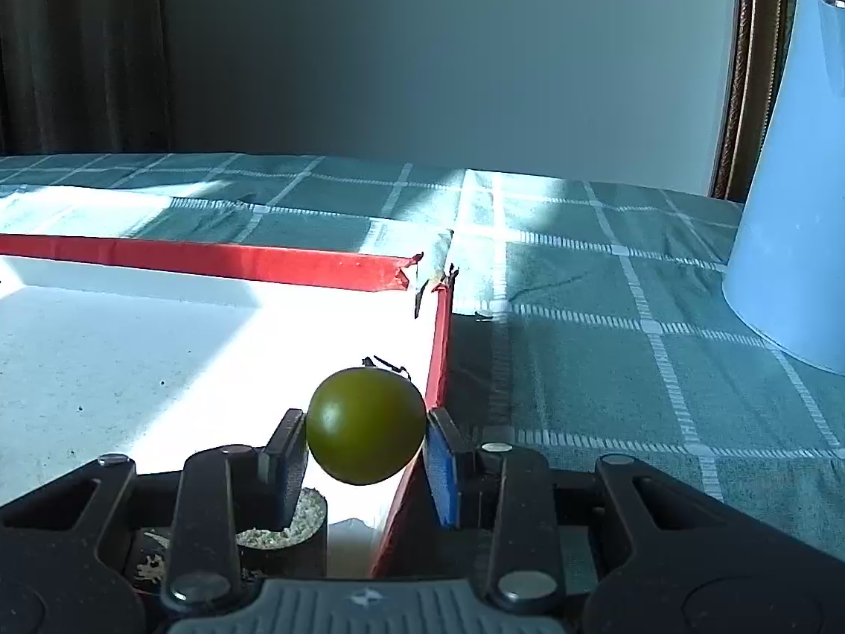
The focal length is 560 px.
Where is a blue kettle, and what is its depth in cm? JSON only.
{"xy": [831, 252], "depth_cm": 23.3}
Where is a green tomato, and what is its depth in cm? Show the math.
Location: (364, 423)
Endpoints: (365, 366), (365, 484)
Span in the image = 484 - 366 = 118 px
Actual span ≈ 2.8 cm
Depth = focal length · actual span / span in the image = 560 · 2.8 / 118 = 13.3 cm
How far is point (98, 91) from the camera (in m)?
1.114
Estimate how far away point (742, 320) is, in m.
0.299
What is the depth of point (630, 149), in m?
0.891
